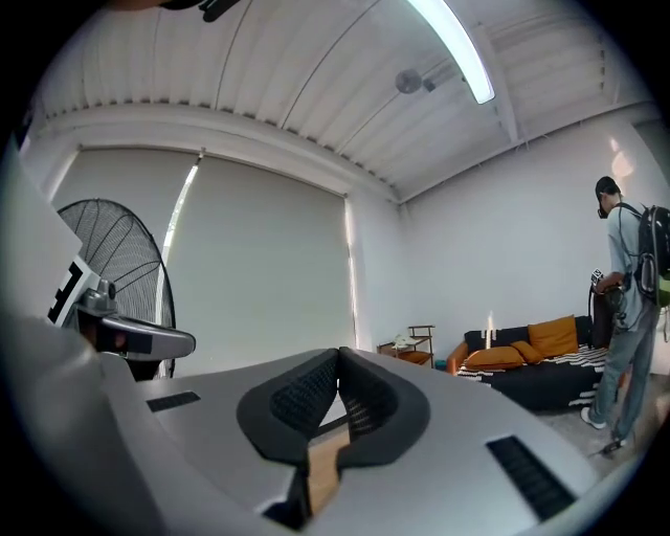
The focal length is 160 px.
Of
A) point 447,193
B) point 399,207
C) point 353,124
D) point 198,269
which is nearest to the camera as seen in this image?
point 198,269

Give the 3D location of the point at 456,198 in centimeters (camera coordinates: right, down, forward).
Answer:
(188.7, -111.4, 205.1)

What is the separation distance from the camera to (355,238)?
206.6cm

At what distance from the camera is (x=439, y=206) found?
90.31 inches

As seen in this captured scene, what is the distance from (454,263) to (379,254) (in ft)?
3.936

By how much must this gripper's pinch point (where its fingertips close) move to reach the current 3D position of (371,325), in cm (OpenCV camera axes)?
(38.9, 60.4, 165.0)

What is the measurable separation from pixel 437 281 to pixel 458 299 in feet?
1.427

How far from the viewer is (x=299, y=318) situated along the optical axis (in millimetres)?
1521

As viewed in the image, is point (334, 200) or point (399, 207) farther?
point (399, 207)

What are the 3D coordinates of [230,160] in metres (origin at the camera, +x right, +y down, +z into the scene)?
(-1.184, -1.191, 1.353)

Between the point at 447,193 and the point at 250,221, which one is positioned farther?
the point at 447,193

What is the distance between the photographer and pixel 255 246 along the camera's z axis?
1.406 m

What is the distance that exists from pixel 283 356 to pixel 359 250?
1.467m

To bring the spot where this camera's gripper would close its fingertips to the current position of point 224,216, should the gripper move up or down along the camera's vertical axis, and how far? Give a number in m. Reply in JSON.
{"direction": "up", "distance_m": 0.544}

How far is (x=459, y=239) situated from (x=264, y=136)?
9.473 ft

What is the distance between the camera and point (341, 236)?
2.096m

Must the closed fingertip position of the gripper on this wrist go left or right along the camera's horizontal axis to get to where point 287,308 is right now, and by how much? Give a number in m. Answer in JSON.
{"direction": "left", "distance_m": 0.483}

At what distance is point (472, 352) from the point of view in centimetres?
157.7

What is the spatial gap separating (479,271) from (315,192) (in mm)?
2527

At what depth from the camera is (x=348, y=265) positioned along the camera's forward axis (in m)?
2.051

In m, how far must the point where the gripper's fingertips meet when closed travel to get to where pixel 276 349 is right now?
1.499

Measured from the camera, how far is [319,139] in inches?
65.52

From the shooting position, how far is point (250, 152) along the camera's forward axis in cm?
136.2

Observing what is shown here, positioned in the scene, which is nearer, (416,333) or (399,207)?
(416,333)

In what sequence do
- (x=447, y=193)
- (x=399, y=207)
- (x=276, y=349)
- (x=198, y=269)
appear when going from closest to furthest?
(x=198, y=269) → (x=276, y=349) → (x=447, y=193) → (x=399, y=207)

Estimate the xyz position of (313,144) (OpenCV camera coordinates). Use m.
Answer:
(-0.307, -1.546, 1.678)

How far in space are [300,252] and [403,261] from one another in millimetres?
1695
